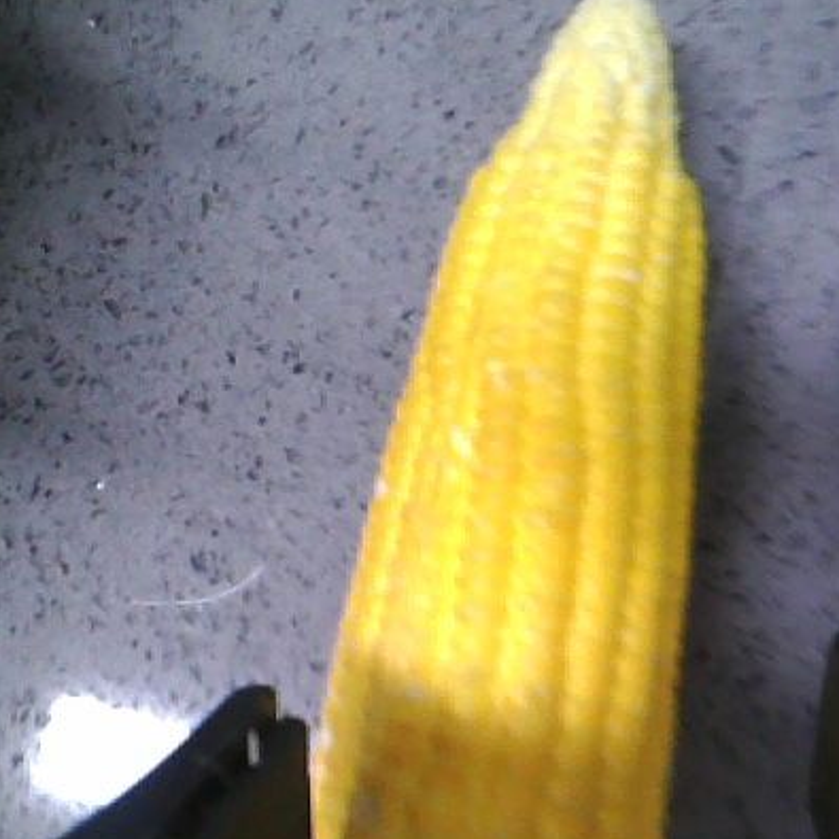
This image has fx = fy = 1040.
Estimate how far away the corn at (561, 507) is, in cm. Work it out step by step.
True size ≈ 4.5 cm
Edge pixels: (377, 485), (691, 524)
Size in the image = √((691 - 377)² + (524 - 485)²) = 316 px
Depth = focal length × true size / size in the image = 1040 × 4.5 / 316 = 14.8 cm
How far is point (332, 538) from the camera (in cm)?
18.4
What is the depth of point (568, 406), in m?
0.14
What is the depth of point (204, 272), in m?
0.20
